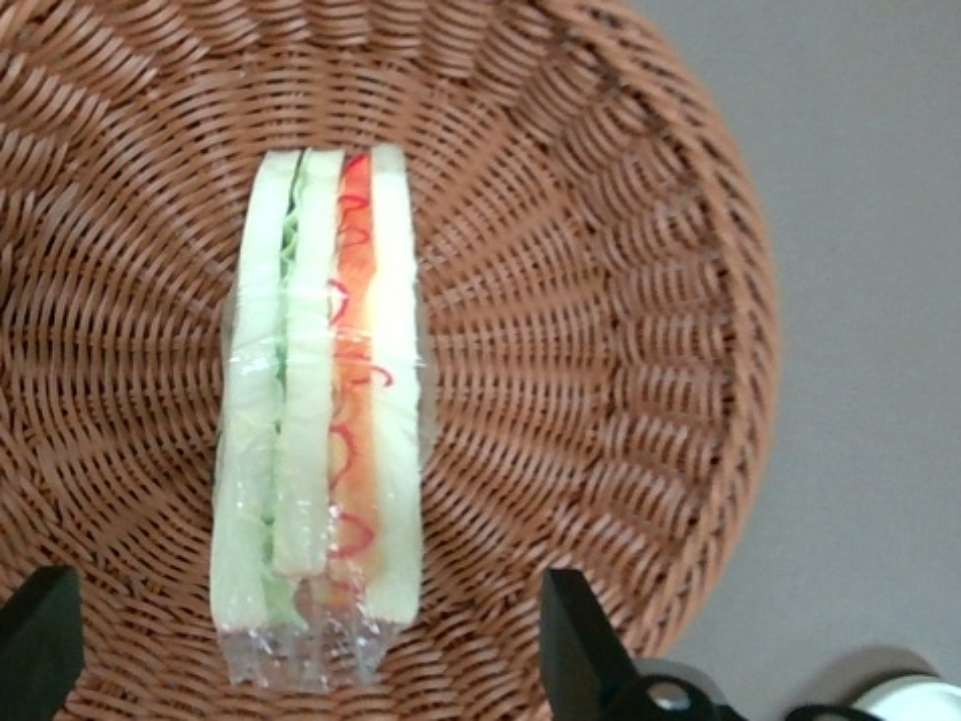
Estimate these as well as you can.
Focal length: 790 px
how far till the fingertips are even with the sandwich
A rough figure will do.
0.04 metres.
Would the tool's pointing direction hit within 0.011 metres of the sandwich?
No.
